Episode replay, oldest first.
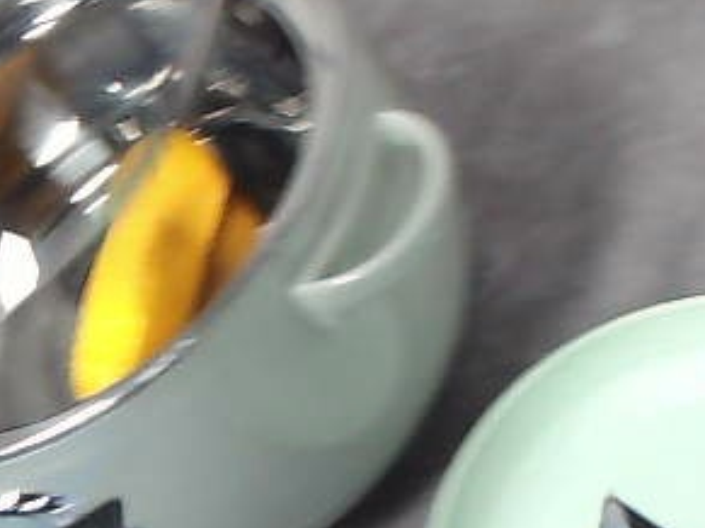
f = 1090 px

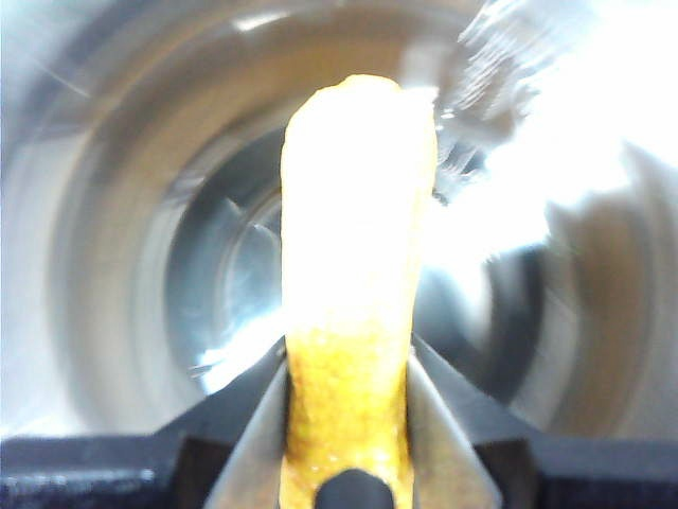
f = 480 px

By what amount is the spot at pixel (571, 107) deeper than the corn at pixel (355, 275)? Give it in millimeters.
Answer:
104
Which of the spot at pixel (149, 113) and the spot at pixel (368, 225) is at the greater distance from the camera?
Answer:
spot at pixel (149, 113)
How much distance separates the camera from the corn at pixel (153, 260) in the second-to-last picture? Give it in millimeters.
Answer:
423
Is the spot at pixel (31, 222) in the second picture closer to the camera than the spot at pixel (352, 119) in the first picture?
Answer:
yes
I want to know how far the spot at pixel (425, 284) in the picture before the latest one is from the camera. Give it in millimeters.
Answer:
374
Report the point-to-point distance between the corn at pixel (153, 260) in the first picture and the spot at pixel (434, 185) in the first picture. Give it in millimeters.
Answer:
139
